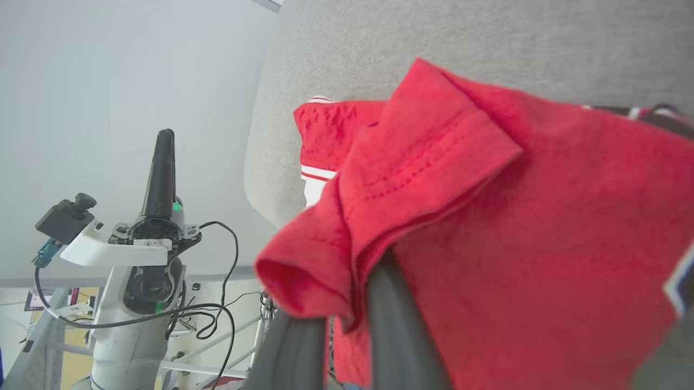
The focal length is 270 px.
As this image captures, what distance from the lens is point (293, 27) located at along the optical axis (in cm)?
46.8

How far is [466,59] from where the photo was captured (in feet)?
0.596

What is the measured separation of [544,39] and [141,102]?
2.528 feet

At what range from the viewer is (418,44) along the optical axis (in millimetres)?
218

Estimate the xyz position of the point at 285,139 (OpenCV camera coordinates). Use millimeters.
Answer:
(-92, -80, 404)

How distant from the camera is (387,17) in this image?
0.837 feet

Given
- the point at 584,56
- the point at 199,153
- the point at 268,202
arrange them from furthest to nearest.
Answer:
the point at 199,153 > the point at 268,202 > the point at 584,56

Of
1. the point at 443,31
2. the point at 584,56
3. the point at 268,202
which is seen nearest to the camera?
the point at 584,56

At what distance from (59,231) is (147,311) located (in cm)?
12.0

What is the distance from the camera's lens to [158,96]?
0.626 metres

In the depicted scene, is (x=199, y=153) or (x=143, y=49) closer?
(x=143, y=49)

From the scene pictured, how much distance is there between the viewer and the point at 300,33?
17.07 inches

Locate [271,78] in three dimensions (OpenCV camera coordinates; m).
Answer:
(-0.146, -0.221, 0.516)

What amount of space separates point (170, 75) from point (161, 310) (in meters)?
0.570

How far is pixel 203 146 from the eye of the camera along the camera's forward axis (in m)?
0.708

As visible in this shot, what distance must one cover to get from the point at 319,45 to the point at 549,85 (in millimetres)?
305

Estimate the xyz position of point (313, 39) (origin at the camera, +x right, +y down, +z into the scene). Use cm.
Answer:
(-4.7, -22.2, 38.2)

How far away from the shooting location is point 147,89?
61.0 centimetres

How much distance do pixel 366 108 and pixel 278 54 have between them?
37.3cm

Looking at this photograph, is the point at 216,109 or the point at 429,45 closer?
the point at 429,45

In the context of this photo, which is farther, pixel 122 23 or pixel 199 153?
pixel 199 153

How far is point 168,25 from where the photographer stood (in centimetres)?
58.2

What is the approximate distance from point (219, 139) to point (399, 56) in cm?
62.9
